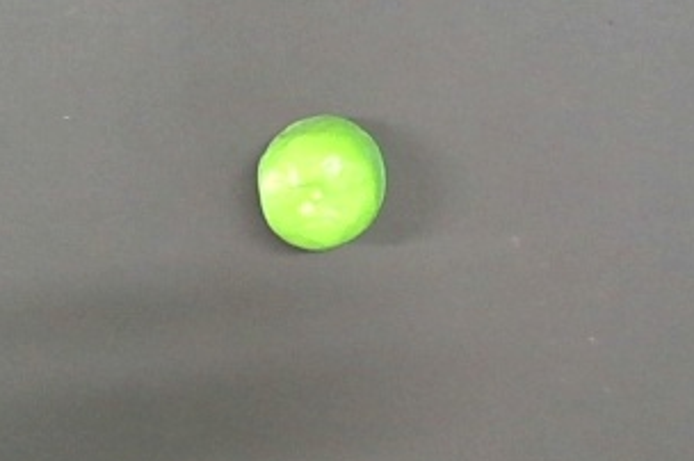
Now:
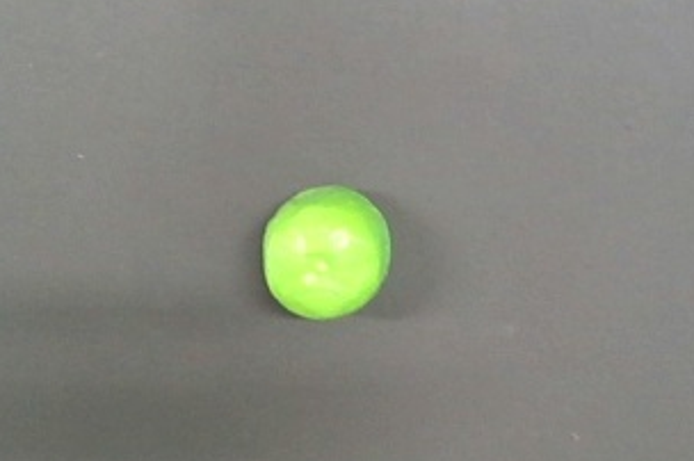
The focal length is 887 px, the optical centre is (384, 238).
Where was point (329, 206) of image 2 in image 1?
[318, 135]
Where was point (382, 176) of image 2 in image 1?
[368, 101]
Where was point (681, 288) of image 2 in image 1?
[681, 178]
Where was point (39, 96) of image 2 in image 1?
[17, 62]
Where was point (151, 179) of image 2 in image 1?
[139, 131]
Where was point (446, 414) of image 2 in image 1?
[460, 331]
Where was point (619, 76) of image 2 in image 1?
out of view
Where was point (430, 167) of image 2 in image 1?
[414, 86]
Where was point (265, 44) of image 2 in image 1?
out of view
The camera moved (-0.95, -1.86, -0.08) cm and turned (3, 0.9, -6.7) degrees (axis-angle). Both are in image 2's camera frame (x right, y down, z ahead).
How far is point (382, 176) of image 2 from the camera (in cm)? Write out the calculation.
In image 1: (368, 101)
Lens distortion: small
With the camera's turn undone = (368, 101) rotated by (-3, -0.9, 6.7) degrees = (368, 146)
Parallax in y = 146 - 176 = -30 px
Pixels from centre = 146 - 238 = -92 px
Depth = (focal length * move down - pixels from centre * move ahead) / parallax = (887 * (-1.86) - (-92) * (-0.08)) / (-30) = (-1649.82 - 7.36) / (-30) = -1657.18 / (-30) = 55.2 cm
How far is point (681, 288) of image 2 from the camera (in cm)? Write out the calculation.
In image 1: (681, 178)
Lens distortion: small
With the camera's turn undone = (681, 178) rotated by (-3, -0.9, 6.7) degrees = (668, 259)
Parallax in y = 259 - 288 = -29 px
Pixels from centre = 259 - 238 = 21 px
Depth = (focal length * move down - pixels from centre * move ahead) / parallax = (887 * (-1.86) - 21 * (-0.08)) / (-29) = (-1649.82 - (-1.68)) / (-29) = -1648.14 / (-29) = 56.8 cm
